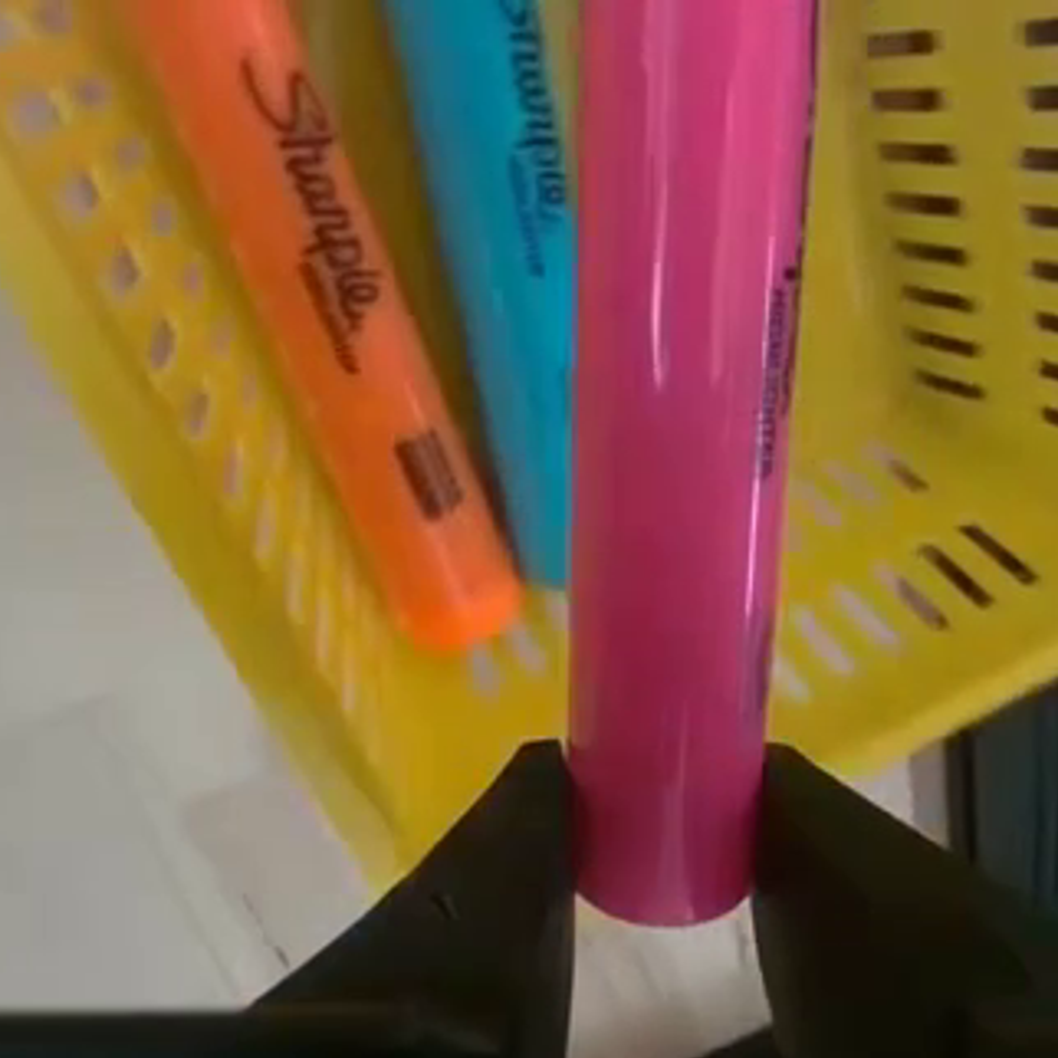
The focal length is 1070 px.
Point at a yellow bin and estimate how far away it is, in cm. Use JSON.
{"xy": [1023, 333], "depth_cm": 14.0}
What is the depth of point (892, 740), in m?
0.134
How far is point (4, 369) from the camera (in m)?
0.135
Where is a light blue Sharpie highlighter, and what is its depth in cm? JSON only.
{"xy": [504, 129], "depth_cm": 12.2}
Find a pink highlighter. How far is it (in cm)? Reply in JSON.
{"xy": [694, 64], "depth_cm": 7.2}
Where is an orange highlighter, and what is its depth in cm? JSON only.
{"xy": [218, 47], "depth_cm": 10.9}
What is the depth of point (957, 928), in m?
0.067
